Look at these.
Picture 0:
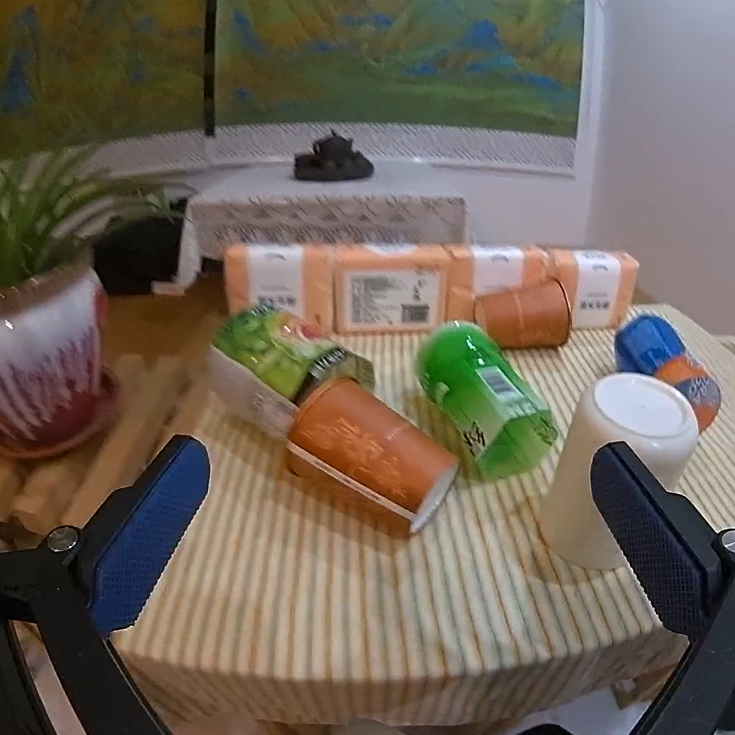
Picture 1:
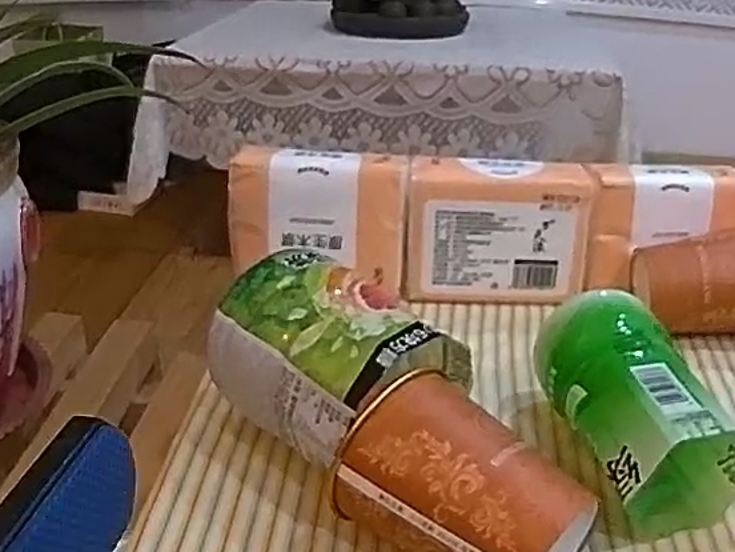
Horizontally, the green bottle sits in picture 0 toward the right.
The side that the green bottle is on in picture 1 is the right.
